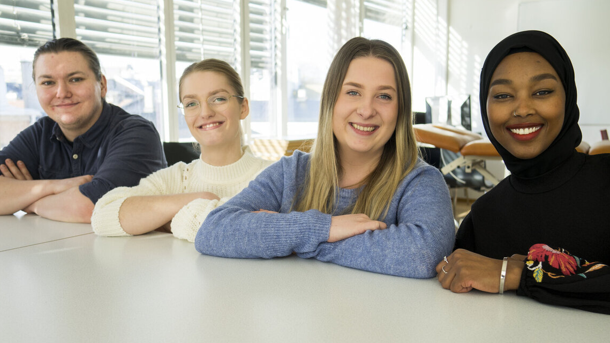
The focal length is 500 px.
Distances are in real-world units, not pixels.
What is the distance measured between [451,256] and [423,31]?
6291 millimetres

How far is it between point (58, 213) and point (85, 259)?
602mm

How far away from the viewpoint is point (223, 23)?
4328 millimetres

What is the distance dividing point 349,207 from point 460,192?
4944mm

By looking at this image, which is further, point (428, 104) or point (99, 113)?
point (428, 104)

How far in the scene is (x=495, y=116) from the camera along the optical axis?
111 cm

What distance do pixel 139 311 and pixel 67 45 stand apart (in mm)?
1508

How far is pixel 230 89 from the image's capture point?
65.8 inches

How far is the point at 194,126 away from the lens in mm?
1632

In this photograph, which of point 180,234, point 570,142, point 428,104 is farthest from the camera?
point 428,104

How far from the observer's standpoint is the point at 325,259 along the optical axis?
1.15 m

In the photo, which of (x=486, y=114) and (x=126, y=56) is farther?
(x=126, y=56)

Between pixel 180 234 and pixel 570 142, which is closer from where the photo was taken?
pixel 570 142

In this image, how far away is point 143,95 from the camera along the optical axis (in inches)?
152

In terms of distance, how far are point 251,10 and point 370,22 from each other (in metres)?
2.02

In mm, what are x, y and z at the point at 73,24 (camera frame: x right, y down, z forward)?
(-1478, -935, 3307)

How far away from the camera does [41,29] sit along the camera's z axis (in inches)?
125

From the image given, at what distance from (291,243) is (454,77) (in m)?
6.11

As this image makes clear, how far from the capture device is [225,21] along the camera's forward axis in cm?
435

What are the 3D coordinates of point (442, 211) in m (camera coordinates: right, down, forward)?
(0.32, 0.09, 1.15)

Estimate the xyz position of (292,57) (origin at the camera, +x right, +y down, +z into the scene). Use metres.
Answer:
(-0.12, -1.14, 5.08)

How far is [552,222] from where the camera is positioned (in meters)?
1.07

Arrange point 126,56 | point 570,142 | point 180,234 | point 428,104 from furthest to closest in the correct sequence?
point 428,104
point 126,56
point 180,234
point 570,142
